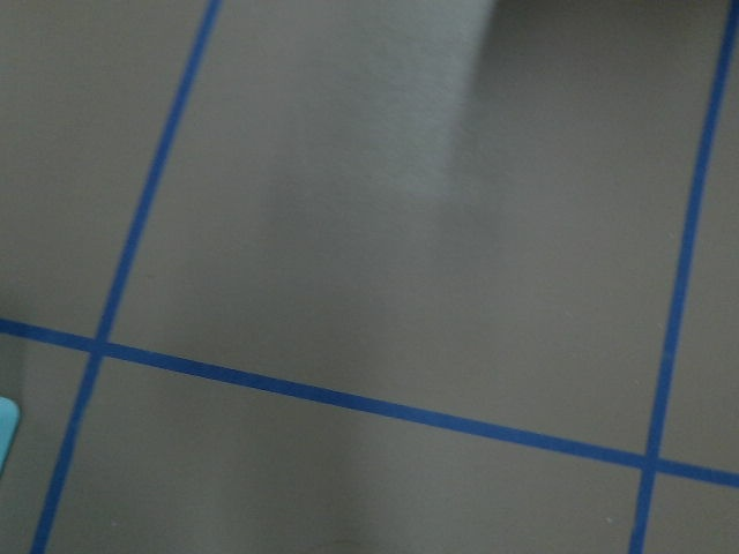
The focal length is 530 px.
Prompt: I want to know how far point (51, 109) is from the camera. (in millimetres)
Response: It's roughly 396 millimetres from the lens.

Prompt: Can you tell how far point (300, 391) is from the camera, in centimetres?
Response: I'd estimate 37.2 centimetres.

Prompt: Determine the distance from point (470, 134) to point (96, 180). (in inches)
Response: approx 10.9 inches

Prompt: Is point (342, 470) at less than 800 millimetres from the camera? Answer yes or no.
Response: yes

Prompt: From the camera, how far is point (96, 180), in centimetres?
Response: It's 39.0 centimetres away.

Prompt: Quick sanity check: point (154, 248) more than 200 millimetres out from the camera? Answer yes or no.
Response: yes

